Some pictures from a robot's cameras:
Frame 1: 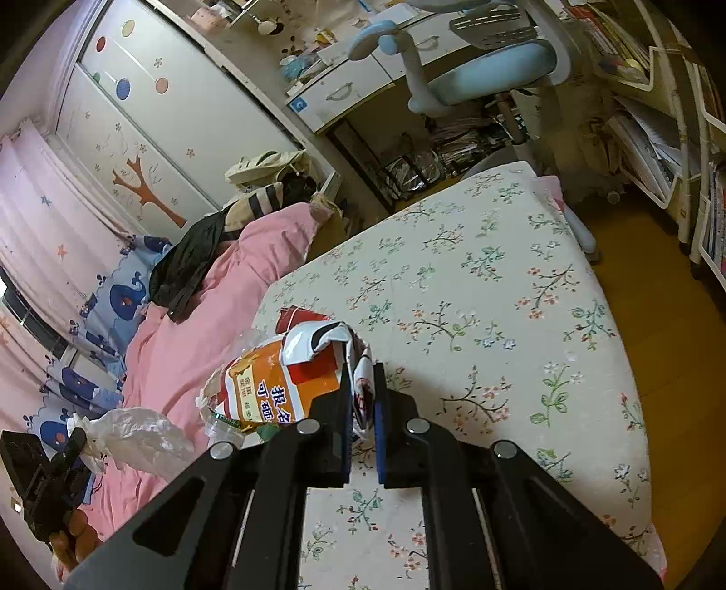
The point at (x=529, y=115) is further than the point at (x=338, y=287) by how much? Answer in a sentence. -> The depth of the point at (x=529, y=115) exceeds that of the point at (x=338, y=287) by 35.0cm.
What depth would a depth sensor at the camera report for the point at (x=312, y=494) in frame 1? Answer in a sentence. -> Seen from the camera, the point at (x=312, y=494) in frame 1 lies at a depth of 19.9cm.
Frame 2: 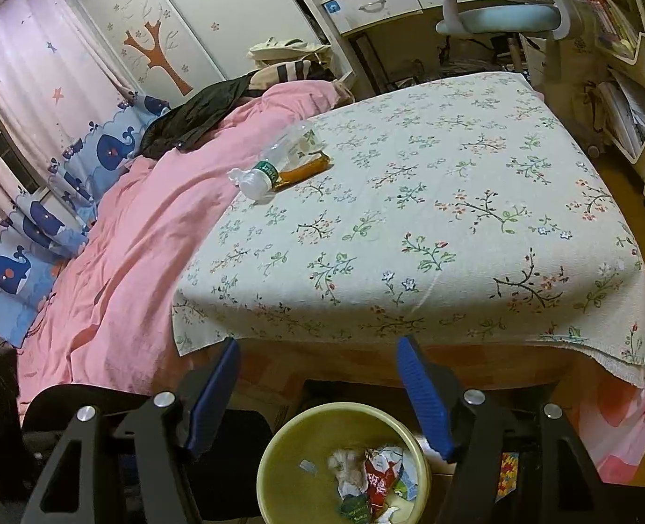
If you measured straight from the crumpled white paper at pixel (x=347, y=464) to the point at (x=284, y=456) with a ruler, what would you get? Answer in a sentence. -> The Euclidean distance from the crumpled white paper at pixel (x=347, y=464) to the point at (x=284, y=456) measures 15.4cm.
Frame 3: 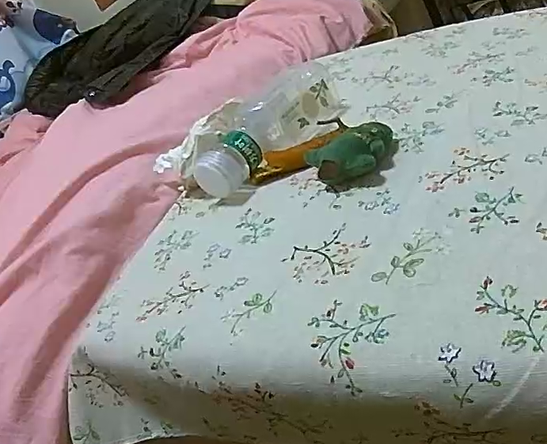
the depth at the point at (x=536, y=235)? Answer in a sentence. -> From the viewpoint of this photo, the point at (x=536, y=235) is 21.1cm away.
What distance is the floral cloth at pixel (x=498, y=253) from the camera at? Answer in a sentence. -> As far as I can tell, the floral cloth at pixel (x=498, y=253) is 21.4cm from the camera.
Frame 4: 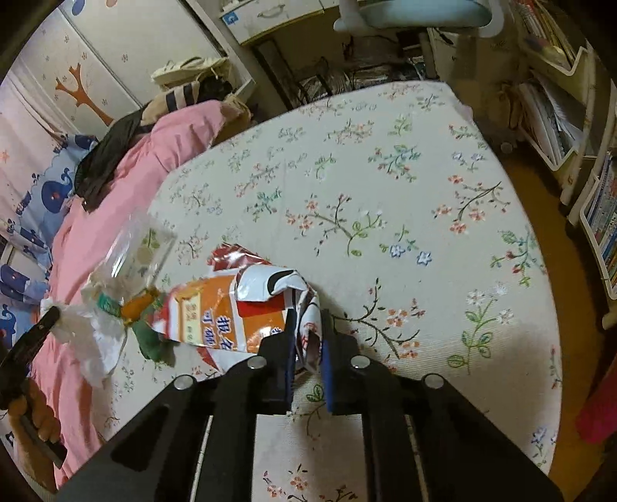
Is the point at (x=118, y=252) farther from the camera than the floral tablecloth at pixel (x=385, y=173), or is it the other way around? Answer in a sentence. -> Depth comparison of the point at (x=118, y=252) and the floral tablecloth at pixel (x=385, y=173): the farther is the point at (x=118, y=252).
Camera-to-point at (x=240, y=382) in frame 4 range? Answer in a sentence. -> The point at (x=240, y=382) in frame 4 is at a depth of 6.8cm.
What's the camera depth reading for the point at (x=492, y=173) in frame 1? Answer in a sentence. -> Along the camera's viewing axis, the point at (x=492, y=173) in frame 1 is 31.7cm out.
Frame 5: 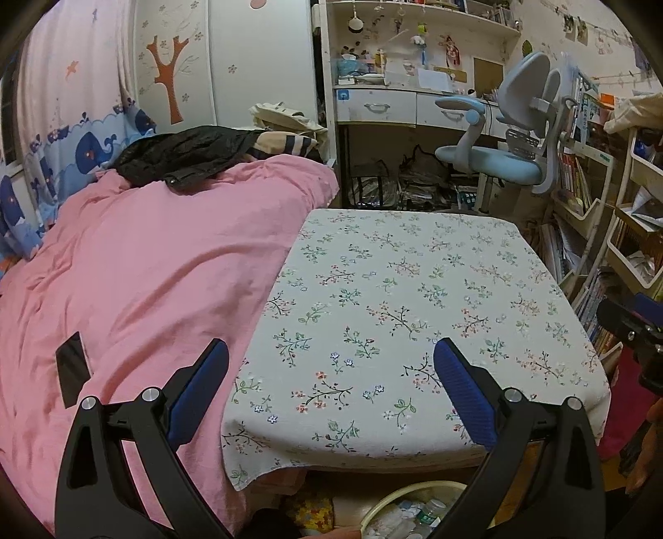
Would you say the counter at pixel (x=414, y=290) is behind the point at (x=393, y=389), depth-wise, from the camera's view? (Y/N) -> Y.
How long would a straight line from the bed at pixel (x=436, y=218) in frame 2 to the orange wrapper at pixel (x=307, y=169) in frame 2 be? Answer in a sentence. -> A string stretched from the bed at pixel (x=436, y=218) in frame 2 to the orange wrapper at pixel (x=307, y=169) in frame 2 would measure 21.7cm.
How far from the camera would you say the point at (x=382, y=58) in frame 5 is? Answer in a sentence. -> The z-distance from the camera to the point at (x=382, y=58) in frame 5 is 122.9cm.
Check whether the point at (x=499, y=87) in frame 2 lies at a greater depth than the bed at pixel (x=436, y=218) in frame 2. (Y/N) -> Y.
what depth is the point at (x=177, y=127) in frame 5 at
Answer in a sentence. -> The estimated depth of the point at (x=177, y=127) in frame 5 from the camera is 113.8cm.
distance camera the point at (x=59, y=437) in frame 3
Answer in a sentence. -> In camera coordinates, the point at (x=59, y=437) in frame 3 has a depth of 31.9cm.
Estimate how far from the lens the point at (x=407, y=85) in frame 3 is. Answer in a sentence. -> From the lens, the point at (x=407, y=85) in frame 3 is about 44.1cm away.
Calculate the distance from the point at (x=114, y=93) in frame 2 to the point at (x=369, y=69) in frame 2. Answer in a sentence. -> The Euclidean distance from the point at (x=114, y=93) in frame 2 to the point at (x=369, y=69) in frame 2 measures 142.6cm.
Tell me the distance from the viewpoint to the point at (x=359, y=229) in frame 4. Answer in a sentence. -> The photo places the point at (x=359, y=229) in frame 4 at a depth of 15.7cm.
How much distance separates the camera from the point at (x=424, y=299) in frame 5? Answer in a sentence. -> The point at (x=424, y=299) in frame 5 sits 33.8cm from the camera.
